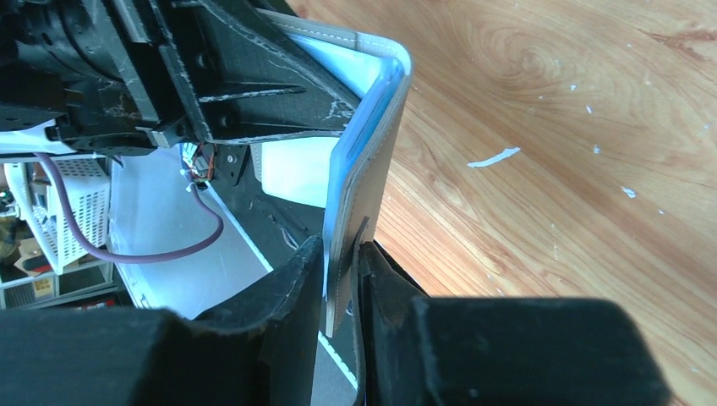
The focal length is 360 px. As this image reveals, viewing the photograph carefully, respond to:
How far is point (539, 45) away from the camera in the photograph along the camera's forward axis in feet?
0.646

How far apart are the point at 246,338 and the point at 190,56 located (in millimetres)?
142

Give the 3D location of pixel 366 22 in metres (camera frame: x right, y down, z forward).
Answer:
(0.009, -0.133, 0.270)

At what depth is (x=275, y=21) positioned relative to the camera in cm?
15.2

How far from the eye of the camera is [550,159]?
20.3cm

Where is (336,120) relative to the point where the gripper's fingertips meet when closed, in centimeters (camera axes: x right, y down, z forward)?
(-0.2, -5.4, 1.4)

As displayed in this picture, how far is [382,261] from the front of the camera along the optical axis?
112mm

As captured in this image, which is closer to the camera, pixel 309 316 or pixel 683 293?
pixel 309 316

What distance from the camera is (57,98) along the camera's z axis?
0.735 ft

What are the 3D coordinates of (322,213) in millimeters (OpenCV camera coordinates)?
(-30, 12, 336)

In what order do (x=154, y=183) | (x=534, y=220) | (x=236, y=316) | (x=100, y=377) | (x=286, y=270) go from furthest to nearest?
1. (x=154, y=183)
2. (x=534, y=220)
3. (x=286, y=270)
4. (x=236, y=316)
5. (x=100, y=377)

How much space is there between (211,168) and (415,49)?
12.03 inches

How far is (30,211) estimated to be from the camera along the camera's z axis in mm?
809

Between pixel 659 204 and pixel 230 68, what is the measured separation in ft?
0.699

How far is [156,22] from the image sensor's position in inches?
5.65

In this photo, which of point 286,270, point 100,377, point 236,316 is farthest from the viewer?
point 286,270

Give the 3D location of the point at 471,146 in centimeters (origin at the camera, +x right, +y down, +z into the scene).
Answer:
(7.5, -3.5, 23.2)

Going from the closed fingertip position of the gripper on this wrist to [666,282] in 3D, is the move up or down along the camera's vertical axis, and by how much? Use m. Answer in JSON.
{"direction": "down", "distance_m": 0.022}

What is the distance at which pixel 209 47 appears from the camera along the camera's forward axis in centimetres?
15.7

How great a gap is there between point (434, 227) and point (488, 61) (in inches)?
4.51

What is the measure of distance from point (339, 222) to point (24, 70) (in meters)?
0.216

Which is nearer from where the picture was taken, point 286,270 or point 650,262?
point 286,270

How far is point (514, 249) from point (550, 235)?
24mm

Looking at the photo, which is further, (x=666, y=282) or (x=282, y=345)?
(x=666, y=282)

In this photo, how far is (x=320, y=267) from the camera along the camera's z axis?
0.128m

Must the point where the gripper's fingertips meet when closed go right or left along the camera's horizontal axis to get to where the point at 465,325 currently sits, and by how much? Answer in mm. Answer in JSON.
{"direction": "right", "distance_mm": 16}

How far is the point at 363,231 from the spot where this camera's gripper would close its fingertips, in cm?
1.6
